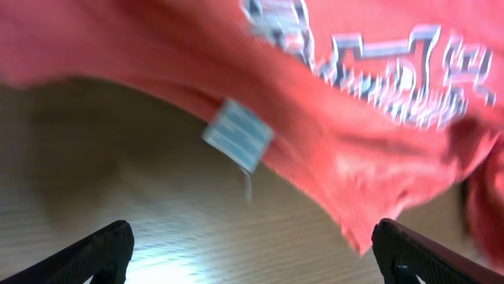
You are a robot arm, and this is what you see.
Q: Robot, how far forward along the approach axis is the small white label at (x=238, y=134) from your fingertips? Use a full sentence.
A: The small white label at (x=238, y=134) lies ahead of the gripper tips, along the gripper axis, by 6.5 cm.
Q: What left-right shift would put the TCP in line with the small white label at (x=238, y=134)? Use a full sentence.
A: The lateral offset of the small white label at (x=238, y=134) from the gripper fingertips is 0.8 cm left.
